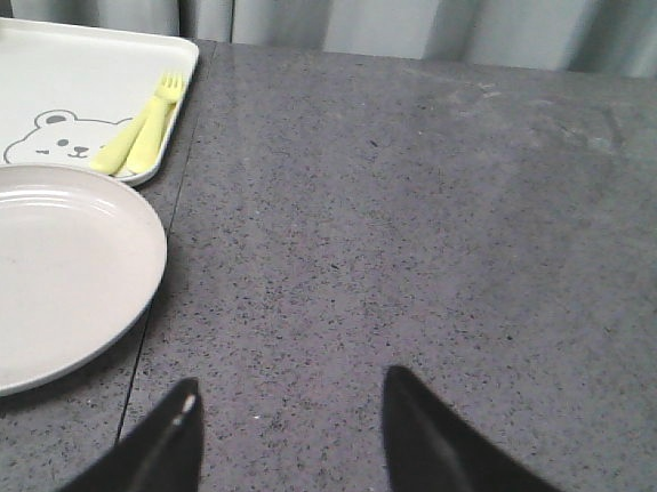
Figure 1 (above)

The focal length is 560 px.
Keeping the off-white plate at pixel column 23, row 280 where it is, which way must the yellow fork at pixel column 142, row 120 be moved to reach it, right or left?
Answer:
Left
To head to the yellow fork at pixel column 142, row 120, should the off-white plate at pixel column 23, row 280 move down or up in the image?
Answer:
Up
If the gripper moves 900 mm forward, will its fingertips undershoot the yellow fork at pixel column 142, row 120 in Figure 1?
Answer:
No
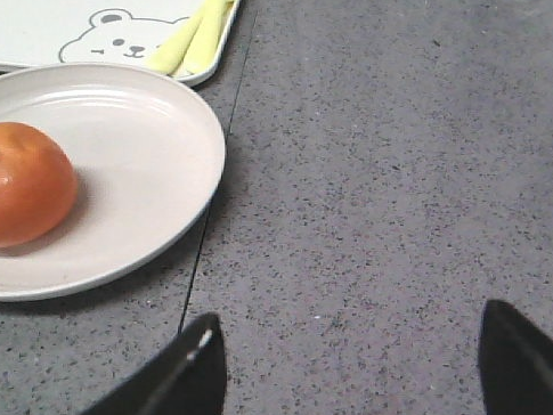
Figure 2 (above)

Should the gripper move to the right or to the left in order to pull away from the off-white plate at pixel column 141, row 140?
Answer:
Right
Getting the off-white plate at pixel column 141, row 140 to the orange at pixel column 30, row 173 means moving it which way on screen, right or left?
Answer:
Left
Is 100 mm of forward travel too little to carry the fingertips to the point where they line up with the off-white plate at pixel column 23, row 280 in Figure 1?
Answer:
Yes
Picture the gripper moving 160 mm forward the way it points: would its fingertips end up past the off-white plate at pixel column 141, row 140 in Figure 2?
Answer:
No
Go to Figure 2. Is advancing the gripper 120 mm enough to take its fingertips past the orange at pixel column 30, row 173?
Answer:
No
